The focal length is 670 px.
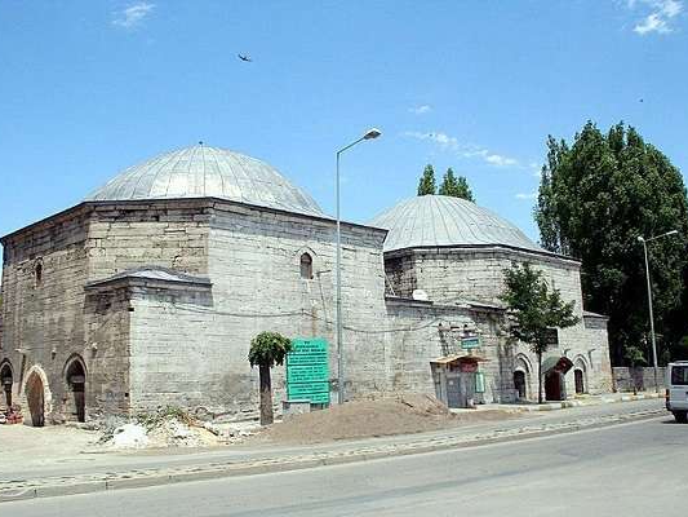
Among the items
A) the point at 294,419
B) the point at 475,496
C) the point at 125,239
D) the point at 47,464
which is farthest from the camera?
the point at 125,239

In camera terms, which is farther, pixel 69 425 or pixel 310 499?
pixel 69 425

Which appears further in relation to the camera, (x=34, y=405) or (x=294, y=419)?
(x=34, y=405)

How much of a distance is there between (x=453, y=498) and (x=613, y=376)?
3208 cm

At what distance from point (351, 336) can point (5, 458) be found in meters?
12.8

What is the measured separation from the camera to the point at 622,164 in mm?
42049

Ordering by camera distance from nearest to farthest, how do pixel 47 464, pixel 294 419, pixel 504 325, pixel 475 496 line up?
pixel 475 496 → pixel 47 464 → pixel 294 419 → pixel 504 325

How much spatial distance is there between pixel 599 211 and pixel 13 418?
34.5 m

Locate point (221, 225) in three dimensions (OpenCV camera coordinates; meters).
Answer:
(-3.87, -1.04, 21.07)

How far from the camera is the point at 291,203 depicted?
24606 millimetres

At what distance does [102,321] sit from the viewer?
1905 centimetres

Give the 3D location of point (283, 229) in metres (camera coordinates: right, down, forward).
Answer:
(-2.05, -0.98, 22.60)

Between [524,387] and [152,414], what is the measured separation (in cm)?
1819

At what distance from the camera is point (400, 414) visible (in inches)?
722

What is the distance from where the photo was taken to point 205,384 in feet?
64.0

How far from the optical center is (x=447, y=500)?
26.0 feet

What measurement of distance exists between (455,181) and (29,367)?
31.8 metres

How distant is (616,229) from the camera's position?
41380mm

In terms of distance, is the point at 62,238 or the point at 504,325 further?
the point at 504,325

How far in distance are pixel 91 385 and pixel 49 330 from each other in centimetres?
346

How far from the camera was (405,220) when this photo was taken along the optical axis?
3442 centimetres

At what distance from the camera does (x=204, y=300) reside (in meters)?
19.9

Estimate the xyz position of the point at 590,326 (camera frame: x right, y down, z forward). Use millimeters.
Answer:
(12798, 3519, 35112)
